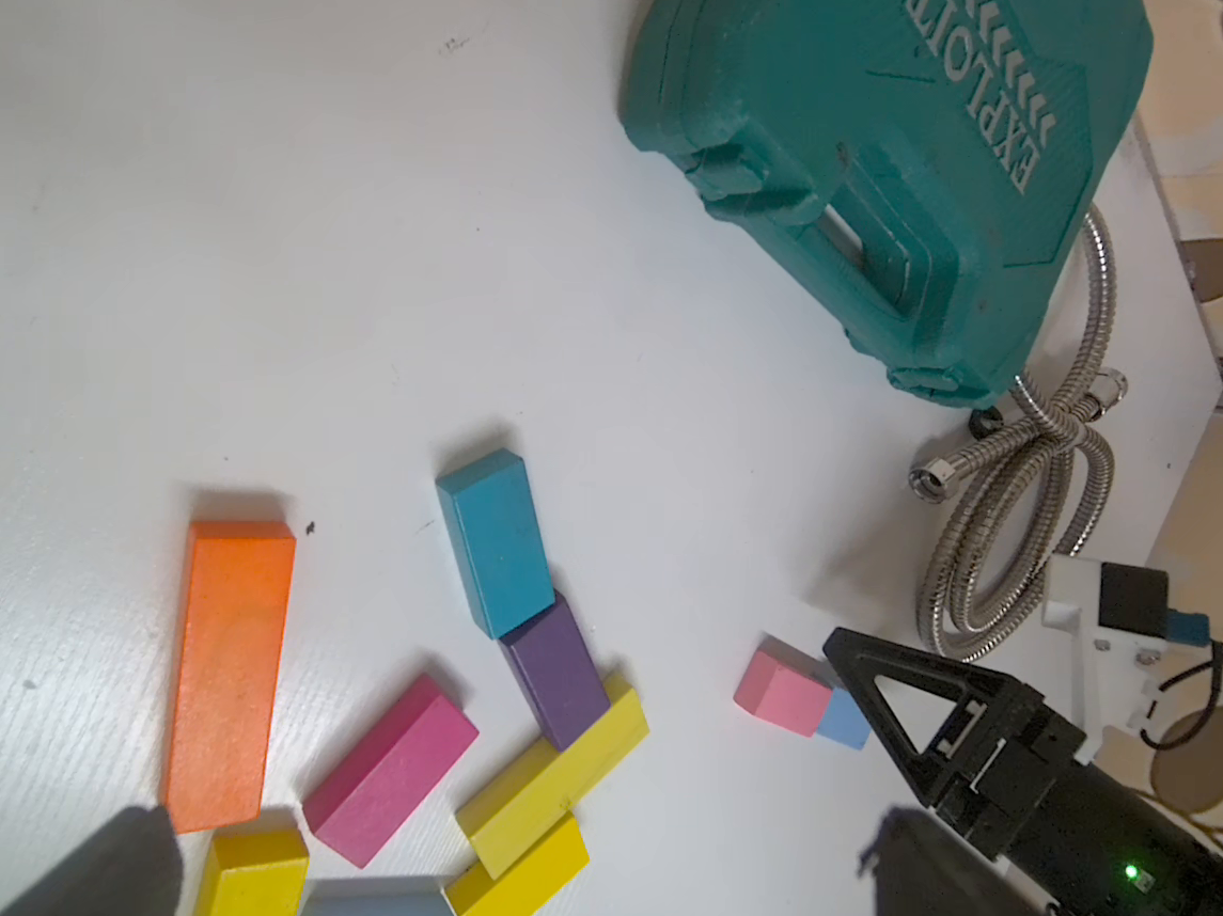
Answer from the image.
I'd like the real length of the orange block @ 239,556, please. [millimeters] roughly 92 millimetres
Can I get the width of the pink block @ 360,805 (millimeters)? roughly 31 millimetres
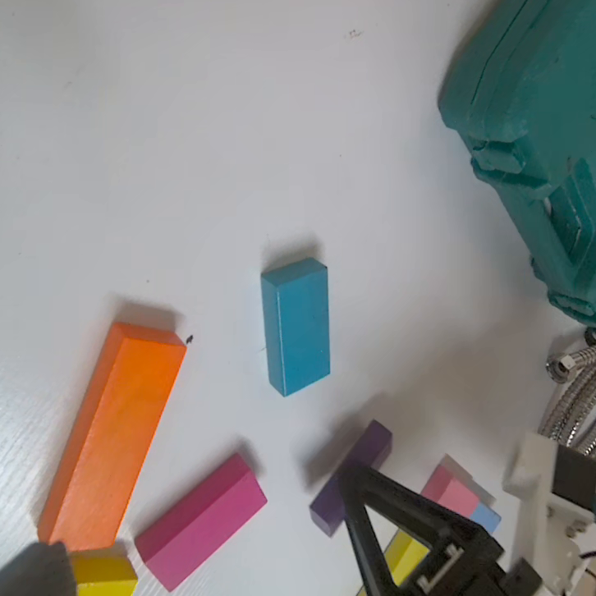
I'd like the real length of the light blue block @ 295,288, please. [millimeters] roughly 62 millimetres
